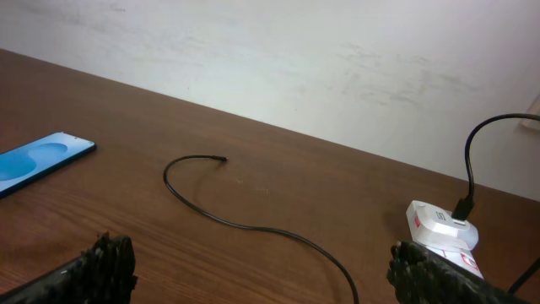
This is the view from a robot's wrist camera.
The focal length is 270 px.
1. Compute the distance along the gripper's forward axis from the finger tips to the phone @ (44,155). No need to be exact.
That'd be 0.27 m.
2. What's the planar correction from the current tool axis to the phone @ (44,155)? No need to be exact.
Go 0.31 m to the left and 0.09 m down.
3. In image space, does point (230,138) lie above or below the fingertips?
In the picture, point (230,138) is above the fingertips.
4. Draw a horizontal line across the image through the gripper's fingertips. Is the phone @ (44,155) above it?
Yes.
